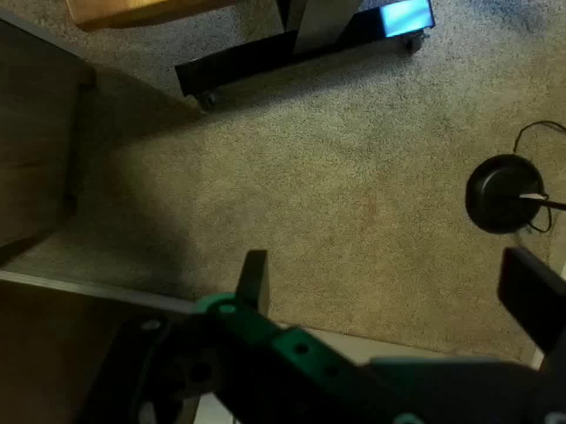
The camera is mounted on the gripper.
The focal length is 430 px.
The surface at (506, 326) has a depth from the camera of 958 mm.
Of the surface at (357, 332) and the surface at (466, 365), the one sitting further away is the surface at (357, 332).
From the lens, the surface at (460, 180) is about 903 mm away.
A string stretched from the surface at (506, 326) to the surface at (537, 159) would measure 378 mm.
